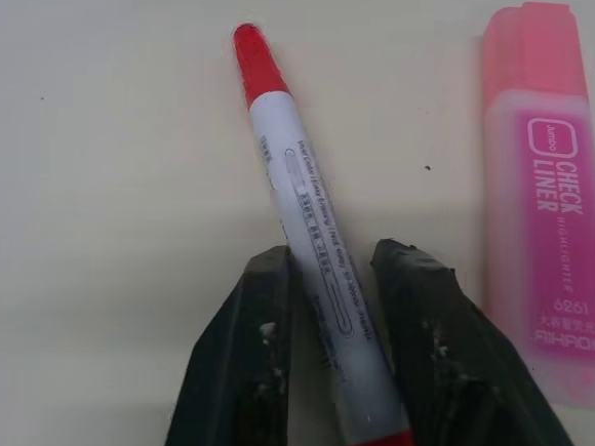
Is pixel (447, 318) nearer than 3 cm to the camera or not?
no

Depth check: which is nearer the camera, pixel (339, 340) or pixel (425, 110)?
Looks like pixel (339, 340).

Who's farther from the camera here, pixel (568, 310) or pixel (261, 224)?
Pixel (261, 224) is deeper.

